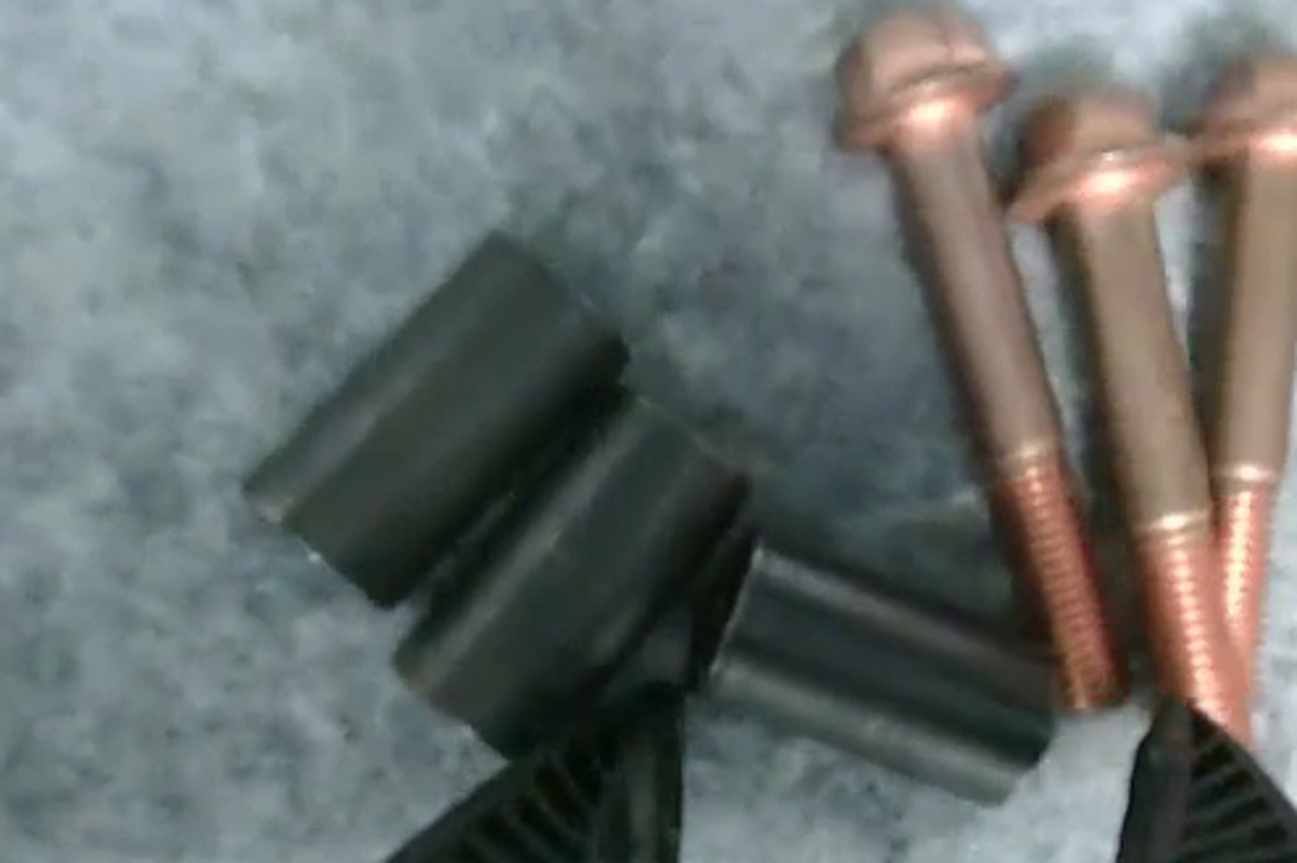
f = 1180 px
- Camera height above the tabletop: 12.4 cm
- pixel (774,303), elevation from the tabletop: 0.0 cm
